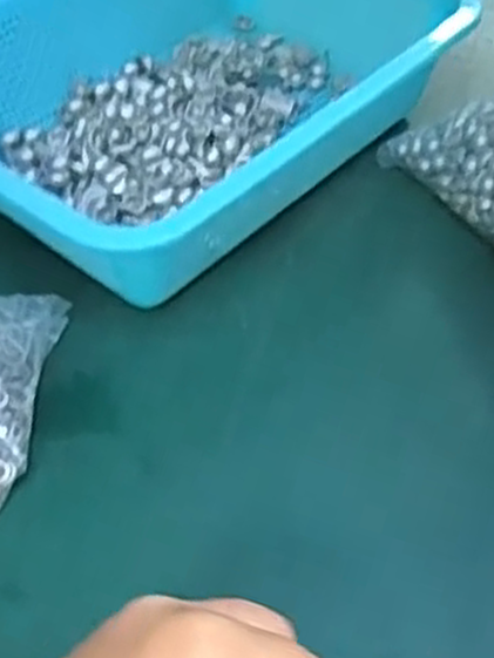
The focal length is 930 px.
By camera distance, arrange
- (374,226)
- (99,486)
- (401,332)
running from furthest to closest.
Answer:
(374,226), (401,332), (99,486)

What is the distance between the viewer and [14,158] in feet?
1.620

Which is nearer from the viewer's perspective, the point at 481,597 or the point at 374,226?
the point at 481,597

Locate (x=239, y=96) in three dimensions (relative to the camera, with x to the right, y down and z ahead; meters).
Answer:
(-0.003, -0.129, 0.525)

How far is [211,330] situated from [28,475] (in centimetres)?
10.4

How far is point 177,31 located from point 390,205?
0.178 metres

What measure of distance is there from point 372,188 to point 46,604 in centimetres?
26.6

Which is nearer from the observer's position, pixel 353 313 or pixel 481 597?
pixel 481 597

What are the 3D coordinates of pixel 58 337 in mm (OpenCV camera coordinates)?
(-83, 4, 426)

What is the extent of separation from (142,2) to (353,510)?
1.064 ft

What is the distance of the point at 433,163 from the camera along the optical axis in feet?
1.542

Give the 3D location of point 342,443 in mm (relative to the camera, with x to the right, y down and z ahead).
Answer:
(40, 48, 385)

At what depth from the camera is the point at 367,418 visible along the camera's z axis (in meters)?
0.393

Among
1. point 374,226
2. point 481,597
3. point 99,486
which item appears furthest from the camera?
point 374,226

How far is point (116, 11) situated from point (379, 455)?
29.9 centimetres

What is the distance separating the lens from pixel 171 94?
0.524 meters

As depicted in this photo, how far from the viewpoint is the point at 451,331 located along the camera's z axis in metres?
0.424

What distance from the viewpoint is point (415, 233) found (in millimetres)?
467

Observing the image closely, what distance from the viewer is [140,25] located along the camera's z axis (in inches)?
21.33

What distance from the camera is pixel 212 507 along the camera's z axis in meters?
0.369

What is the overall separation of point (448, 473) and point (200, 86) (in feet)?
0.891

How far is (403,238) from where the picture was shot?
0.465 m

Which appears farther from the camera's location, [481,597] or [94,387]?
[94,387]
